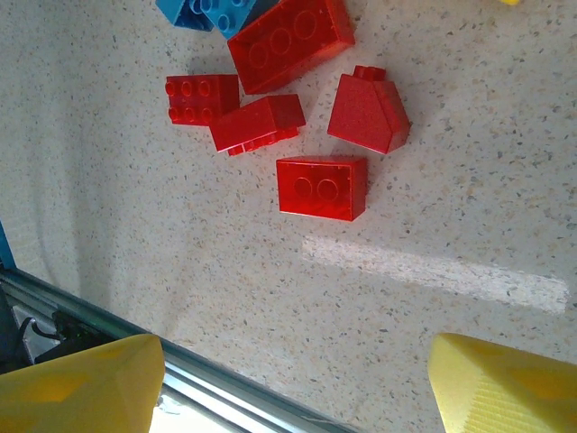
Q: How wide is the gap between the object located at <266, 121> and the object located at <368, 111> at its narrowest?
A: Approx. 1.2in.
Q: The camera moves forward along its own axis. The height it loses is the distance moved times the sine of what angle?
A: Approx. 52°.
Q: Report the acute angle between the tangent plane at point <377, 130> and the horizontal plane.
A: Approx. 3°.
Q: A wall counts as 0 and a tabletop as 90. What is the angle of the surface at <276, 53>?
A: Approx. 84°.
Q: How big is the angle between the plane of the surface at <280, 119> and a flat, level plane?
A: Approx. 88°.
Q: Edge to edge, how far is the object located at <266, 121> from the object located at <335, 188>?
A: Approx. 0.4in.
